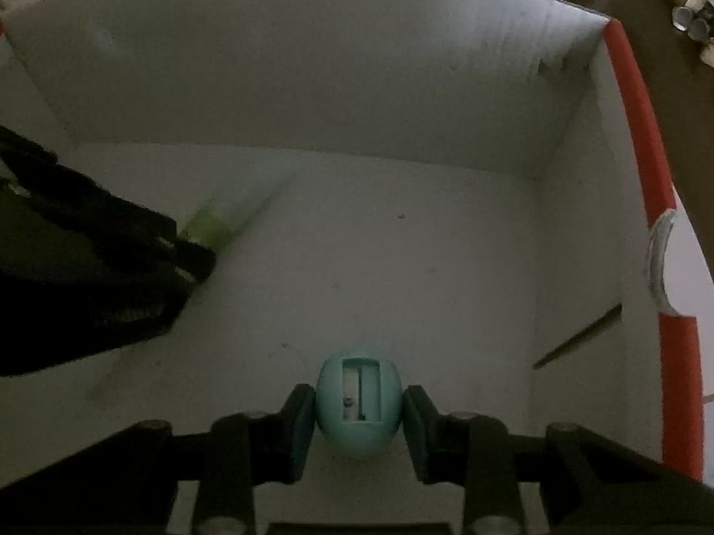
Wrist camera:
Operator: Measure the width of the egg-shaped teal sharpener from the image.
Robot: About 2.6 cm
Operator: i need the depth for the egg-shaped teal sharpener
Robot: About 13.9 cm
